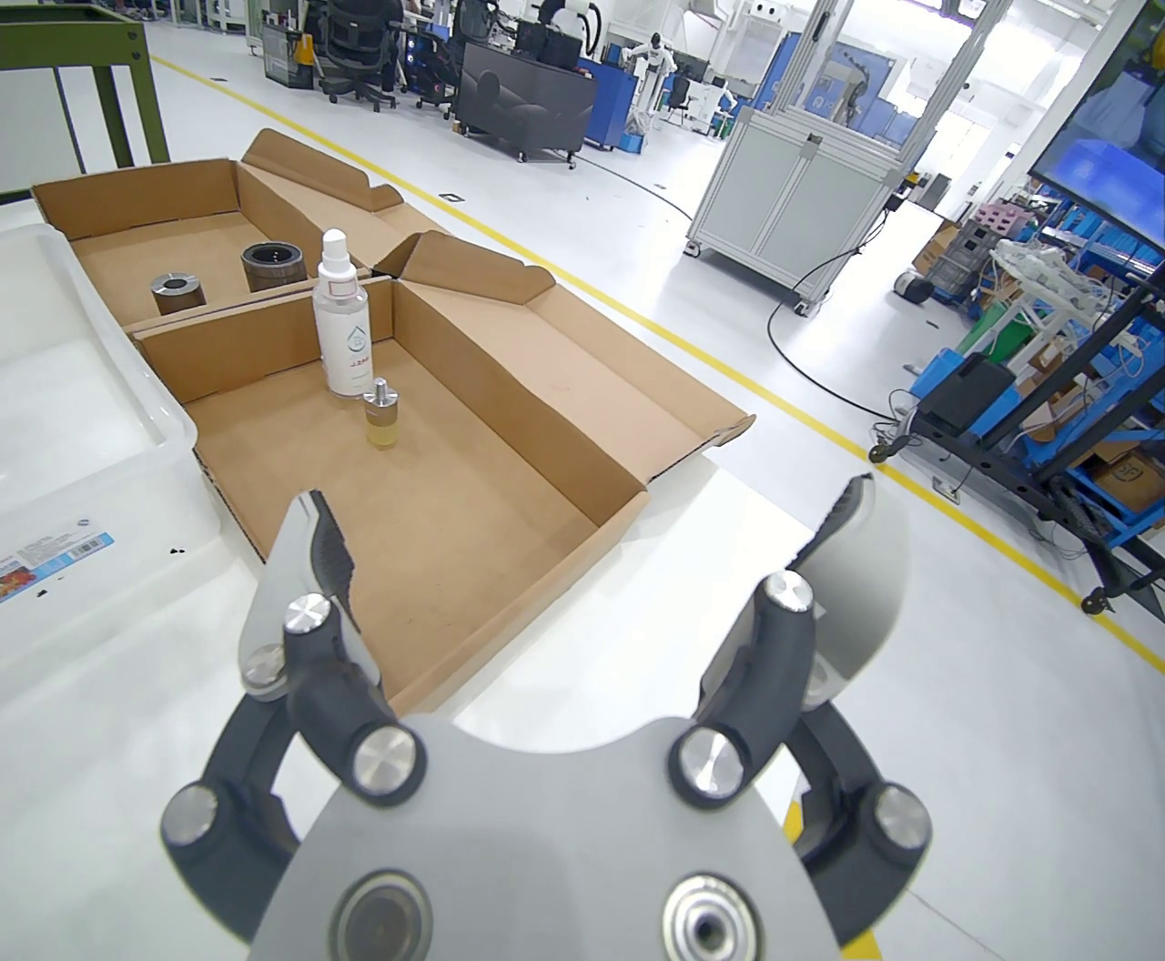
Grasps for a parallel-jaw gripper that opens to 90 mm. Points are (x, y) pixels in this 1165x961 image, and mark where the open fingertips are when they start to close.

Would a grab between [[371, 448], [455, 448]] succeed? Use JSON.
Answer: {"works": false, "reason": "misses"}

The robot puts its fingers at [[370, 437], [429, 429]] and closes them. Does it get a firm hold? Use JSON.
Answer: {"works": false, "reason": "misses"}

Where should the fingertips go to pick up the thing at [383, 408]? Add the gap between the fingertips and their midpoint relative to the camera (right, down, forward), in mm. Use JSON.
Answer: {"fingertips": [[351, 417], [411, 415]], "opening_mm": 46, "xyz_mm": [-158, -38, 359]}

